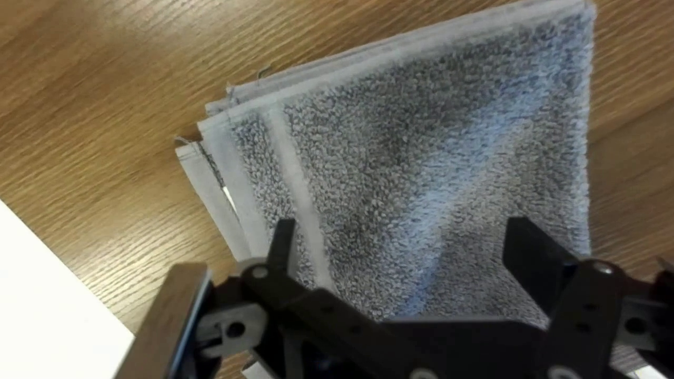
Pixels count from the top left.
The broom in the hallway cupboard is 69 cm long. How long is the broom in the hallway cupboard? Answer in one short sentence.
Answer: The broom is 69 cm long.
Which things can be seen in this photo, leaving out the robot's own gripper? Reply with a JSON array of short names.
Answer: ["grey towel", "wooden surface", "white flat object"]
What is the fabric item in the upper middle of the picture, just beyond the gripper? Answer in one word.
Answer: Towel
Estimate the camera's range to the point at (172, 162). Answer in a sentence.
Answer: Its depth is about 7.9 inches.
Find the depth of the point at (195, 268). Tell me briefly.
Answer: Depth: 4.5 inches.
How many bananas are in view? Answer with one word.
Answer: Zero
How distant is the point at (172, 162) from the towel at (379, 141)? Tell me briefly.
Answer: 4.2 inches
Is it more than 9 inches from the camera to the towel at (379, 141)? Answer yes or no.
Answer: No
